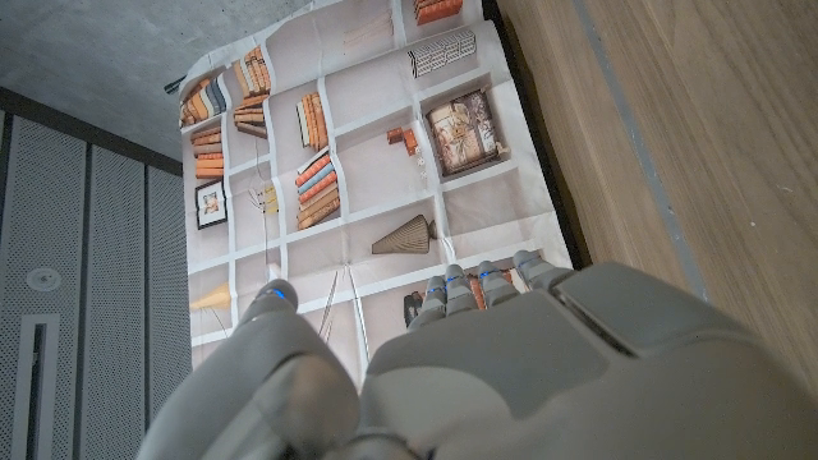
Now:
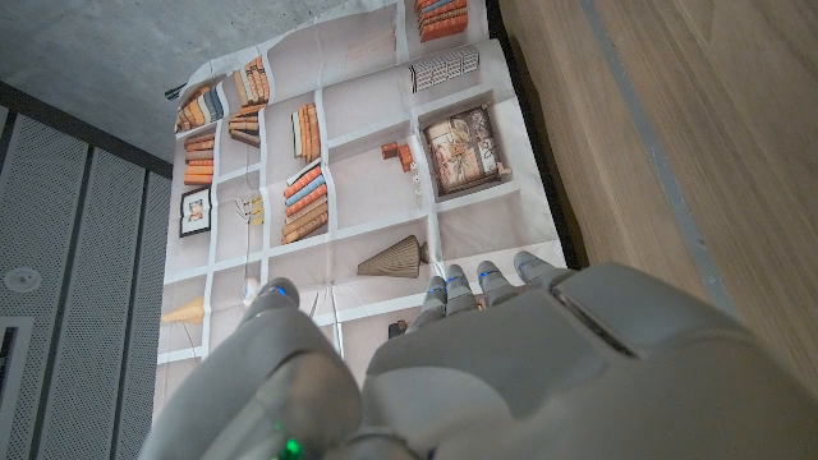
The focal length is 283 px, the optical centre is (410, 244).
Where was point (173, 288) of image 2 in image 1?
[198, 277]
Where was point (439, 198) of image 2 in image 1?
[443, 179]
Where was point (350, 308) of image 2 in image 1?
[368, 284]
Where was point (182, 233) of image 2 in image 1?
[199, 225]
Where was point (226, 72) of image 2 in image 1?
[225, 63]
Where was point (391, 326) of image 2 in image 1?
[406, 297]
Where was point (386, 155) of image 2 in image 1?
[391, 140]
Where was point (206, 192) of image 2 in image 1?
[219, 184]
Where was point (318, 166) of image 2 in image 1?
[327, 154]
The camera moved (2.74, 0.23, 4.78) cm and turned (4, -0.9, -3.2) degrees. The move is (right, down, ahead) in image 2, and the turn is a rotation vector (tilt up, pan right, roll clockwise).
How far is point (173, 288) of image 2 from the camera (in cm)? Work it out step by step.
Same point in image 1: (198, 277)
Lens distortion: small
Corrected for the turn = (198, 277) rotated by (-4, 0.9, 3.2) degrees = (201, 285)
Disparity in x = 201 - 173 = 28 px
Pixels from centre = 201 - 410 = -209 px
Depth = (focal length × move right - pixels from centre × move ahead) / disparity = (283 × 2.74 - (-209) × 4.78) / 28 = (775.42 - (-999.02)) / 28 = 1774.44 / 28 = 63.4 cm
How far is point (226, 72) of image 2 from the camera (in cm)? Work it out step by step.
Same point in image 1: (225, 63)
Lens distortion: small, but non-square pixels can throw off triangulation
Depth by eye ≈ 74.8 cm
